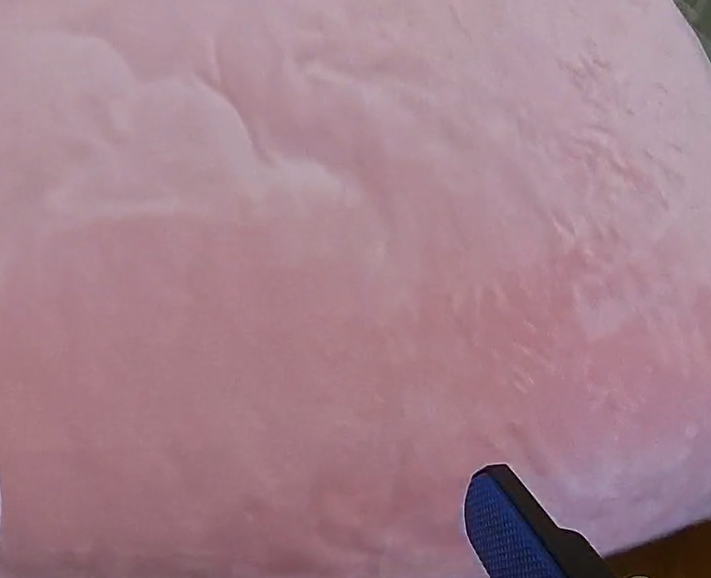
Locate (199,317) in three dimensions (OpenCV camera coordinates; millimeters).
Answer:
(-137, 26, 483)

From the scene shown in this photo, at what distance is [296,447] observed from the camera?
439 mm

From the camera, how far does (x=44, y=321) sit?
1.597 feet

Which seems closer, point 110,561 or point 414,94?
point 110,561

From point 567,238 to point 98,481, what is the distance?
0.479 m

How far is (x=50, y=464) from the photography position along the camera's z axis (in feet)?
1.430

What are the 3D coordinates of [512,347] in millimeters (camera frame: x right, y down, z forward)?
(136, 48, 466)

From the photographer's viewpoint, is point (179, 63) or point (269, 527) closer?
point (269, 527)

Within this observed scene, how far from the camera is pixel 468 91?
57.6 centimetres

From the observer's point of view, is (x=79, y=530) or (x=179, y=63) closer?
(x=79, y=530)

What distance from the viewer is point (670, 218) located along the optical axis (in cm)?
51.6

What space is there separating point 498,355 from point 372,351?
0.107 meters

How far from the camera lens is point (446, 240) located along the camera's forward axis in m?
0.506

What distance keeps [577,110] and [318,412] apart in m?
0.422

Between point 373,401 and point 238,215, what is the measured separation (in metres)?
0.214

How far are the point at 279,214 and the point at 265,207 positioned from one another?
1.6 cm

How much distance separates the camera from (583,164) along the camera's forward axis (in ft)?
1.767

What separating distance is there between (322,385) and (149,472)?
0.164 m

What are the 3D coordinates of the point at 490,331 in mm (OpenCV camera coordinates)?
(116, 35, 471)

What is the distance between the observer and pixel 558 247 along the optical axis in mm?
503

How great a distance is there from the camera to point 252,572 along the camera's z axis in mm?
411
